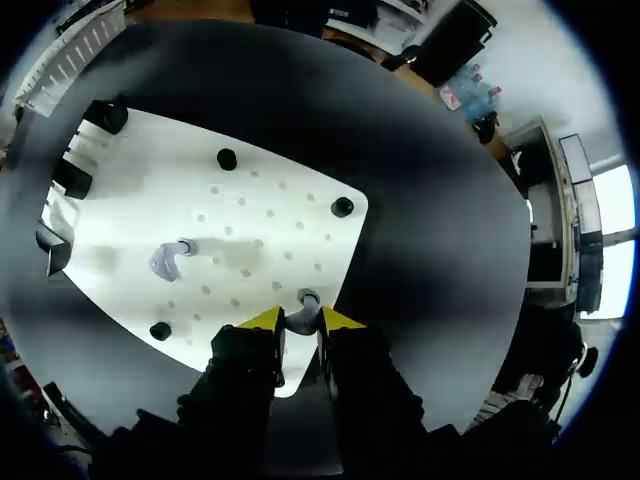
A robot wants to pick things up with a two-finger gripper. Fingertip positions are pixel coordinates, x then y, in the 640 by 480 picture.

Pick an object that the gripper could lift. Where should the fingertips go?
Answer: [[178, 296], [180, 220]]

